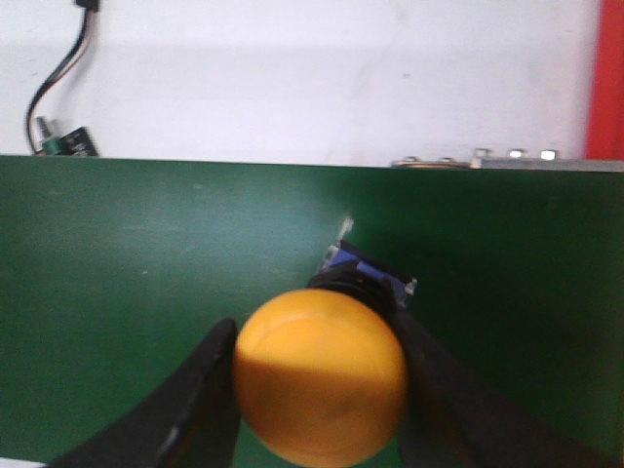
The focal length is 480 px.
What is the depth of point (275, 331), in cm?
9.5
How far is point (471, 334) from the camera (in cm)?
21.2
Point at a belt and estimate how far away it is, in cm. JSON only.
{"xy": [128, 272], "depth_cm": 22.8}
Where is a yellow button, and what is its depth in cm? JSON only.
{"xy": [322, 379], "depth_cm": 9.2}
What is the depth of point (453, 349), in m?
0.213
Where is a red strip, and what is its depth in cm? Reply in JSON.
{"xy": [606, 78], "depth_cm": 23.8}
